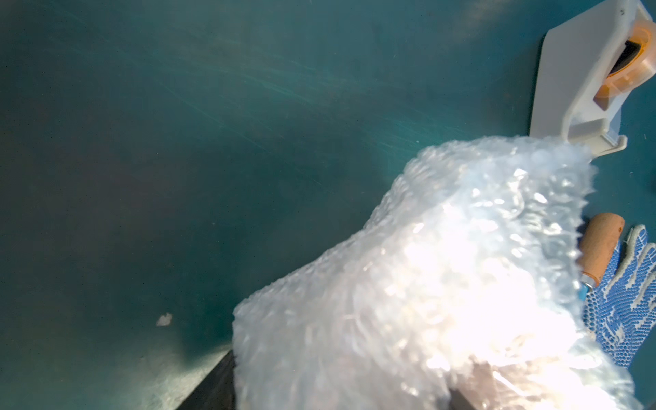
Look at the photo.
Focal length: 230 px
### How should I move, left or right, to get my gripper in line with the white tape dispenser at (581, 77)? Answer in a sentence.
For the white tape dispenser at (581, 77), it's right.

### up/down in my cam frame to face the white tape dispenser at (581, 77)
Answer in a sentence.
Go up to aim at the white tape dispenser at (581, 77).

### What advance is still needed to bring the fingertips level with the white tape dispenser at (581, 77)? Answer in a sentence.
It's 137 millimeters.

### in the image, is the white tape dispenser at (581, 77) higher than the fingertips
Yes.

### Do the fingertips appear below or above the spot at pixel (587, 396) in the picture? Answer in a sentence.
The fingertips appear above the spot at pixel (587, 396) in the picture.

